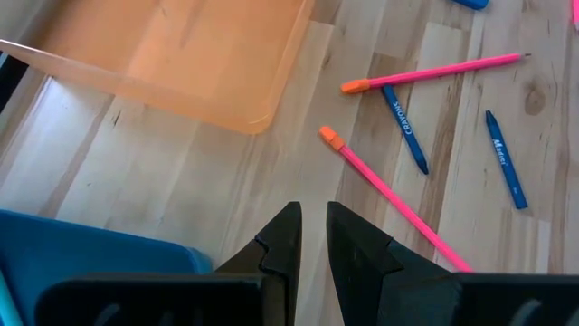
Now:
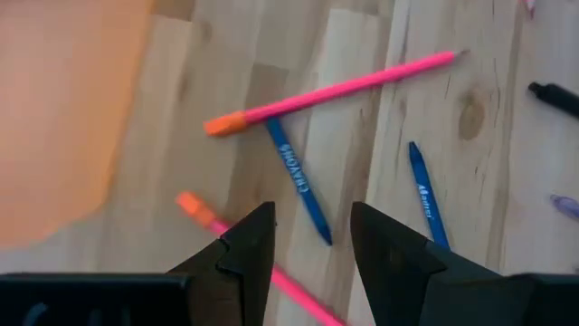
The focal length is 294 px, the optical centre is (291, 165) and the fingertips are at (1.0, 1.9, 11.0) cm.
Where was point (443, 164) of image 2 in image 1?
[513, 128]
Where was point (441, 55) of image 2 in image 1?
[510, 55]
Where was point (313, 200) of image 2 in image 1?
[414, 141]
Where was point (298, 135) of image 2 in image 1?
[404, 98]
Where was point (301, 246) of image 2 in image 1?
[404, 172]
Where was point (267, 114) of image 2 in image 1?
[384, 82]
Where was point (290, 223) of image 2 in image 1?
[396, 155]
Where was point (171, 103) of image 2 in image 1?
[318, 71]
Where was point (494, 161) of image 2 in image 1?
[555, 131]
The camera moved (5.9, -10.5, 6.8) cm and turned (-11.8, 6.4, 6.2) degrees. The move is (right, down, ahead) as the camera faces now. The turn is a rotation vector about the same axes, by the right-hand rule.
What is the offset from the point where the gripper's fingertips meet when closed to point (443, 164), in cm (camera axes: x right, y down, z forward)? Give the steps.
Same point in image 1: (513, 128)
Lens distortion: small
Without the rotation = (513, 128) rotated by (11.8, -6.4, -6.2) degrees = (467, 47)
Shift in y = 47 - 164 = -117 px
Pixels from centre = 47 - 165 = -118 px
Depth = (focal length * move down - pixels from centre * move ahead) / shift = (294 * (-10.5) - (-118) * 6.8) / (-117) = (-3087 - (-802.4)) / (-117) = -2284.6 / (-117) = 19.5 cm
Right of the camera = (x - centre x) * depth / focal length = (443 - 291) * 19.5 / 294 = 10.1 cm
Down from the camera = (y - centre y) * depth / focal length = (164 - 165) * 19.5 / 294 = -0.1 cm
From the fingertips = (right, down, depth) - fingertips = (10.1, -0.1, 19.5) - (1.0, 1.9, 11.0) = (9.1, -2.0, 8.5) cm
Between the fingers? no
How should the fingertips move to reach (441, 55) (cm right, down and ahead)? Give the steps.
Same point in image 1: (510, 55)
Lens distortion: small
Without the rotation = (510, 55) rotated by (11.8, -6.4, -6.2) degrees = (467, -32)
Shift in y = -32 - 55 = -87 px
Pixels from centre = -32 - 165 = -197 px
Depth = (focal length * move down - pixels from centre * move ahead) / shift = (294 * (-10.5) - (-197) * 6.8) / (-87) = (-3087 - (-1339.6)) / (-87) = -1747.4 / (-87) = 20.1 cm
Right of the camera ~ 10.4 cm
Down from the camera ~ -7.6 cm
From the fingertips = (right, down, depth) - fingertips = (10.4, -7.6, 20.1) - (1.0, 1.9, 11.0) = (9.4, -9.5, 9.1) cm
Between the fingers? no
